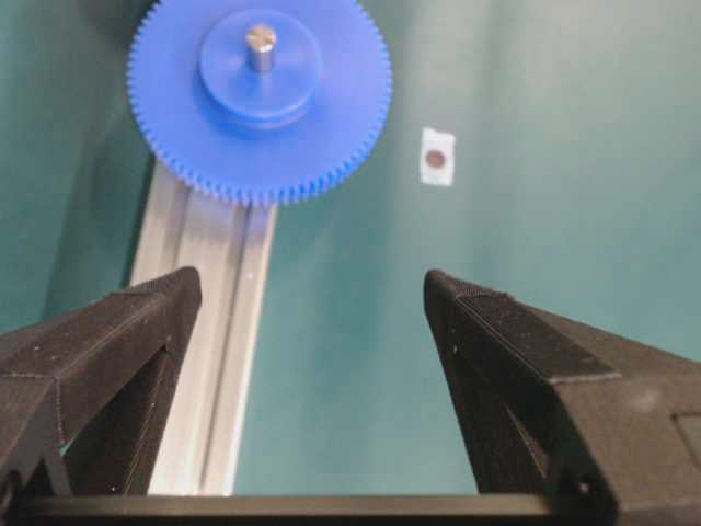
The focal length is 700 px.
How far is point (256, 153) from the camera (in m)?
0.314
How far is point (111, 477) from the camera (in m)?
0.123
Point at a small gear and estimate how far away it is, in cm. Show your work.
Pixel: (261, 98)
Edges: (131, 103), (390, 103)
Size in pixels = 390 − 131 = 259 px
Physical size ≈ 11.8 cm
Distance from the camera = focal length × physical size / size in pixels = 700 × 11.8 / 259 = 31.9 cm
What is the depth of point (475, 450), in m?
0.139
